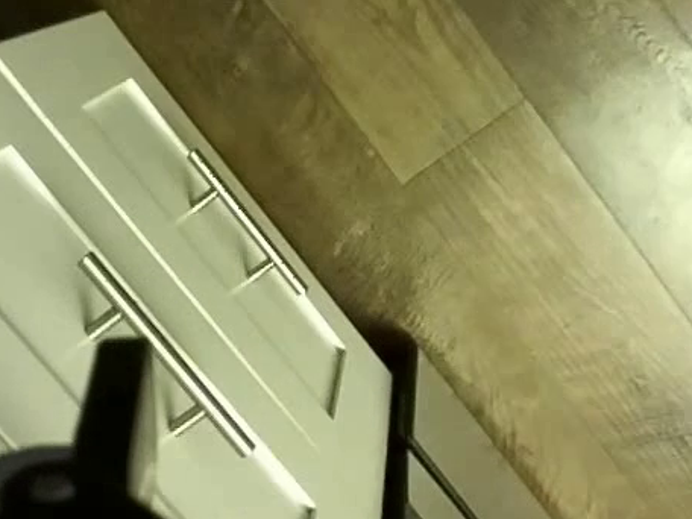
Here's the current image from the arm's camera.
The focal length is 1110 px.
<question>What distance is pixel (x=604, y=493) from the camera at?
a: 35.6 cm
b: 19.0 cm
c: 66.8 cm
d: 125.3 cm</question>
<answer>d: 125.3 cm</answer>
<question>Depth estimate for pixel (x=680, y=128), please.
a: 33.5 cm
b: 61.5 cm
c: 18.3 cm
d: 112.8 cm</question>
<answer>d: 112.8 cm</answer>
<question>Compare pixel (x=407, y=398) with pixel (x=323, y=433): which one is closer to the camera?
a: pixel (x=323, y=433)
b: pixel (x=407, y=398)</question>
<answer>a: pixel (x=323, y=433)</answer>
<question>Which of the two, pixel (x=216, y=223) or pixel (x=641, y=231), is further from the camera?
a: pixel (x=641, y=231)
b: pixel (x=216, y=223)</question>
<answer>a: pixel (x=641, y=231)</answer>
<question>How far away from the viewer does pixel (x=557, y=40) sit?
a: 111.2 cm
b: 79.1 cm</question>
<answer>a: 111.2 cm</answer>
<question>I'm wondering how far pixel (x=407, y=398) is from pixel (x=680, y=128).
a: 37.8 cm
b: 22.0 cm</question>
<answer>a: 37.8 cm</answer>
